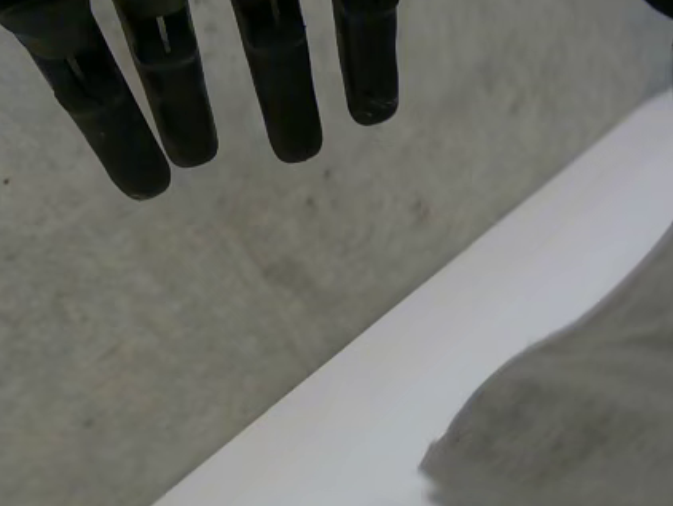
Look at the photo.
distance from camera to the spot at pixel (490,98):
80 cm
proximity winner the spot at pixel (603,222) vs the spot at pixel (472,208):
the spot at pixel (603,222)
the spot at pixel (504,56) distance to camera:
81 cm
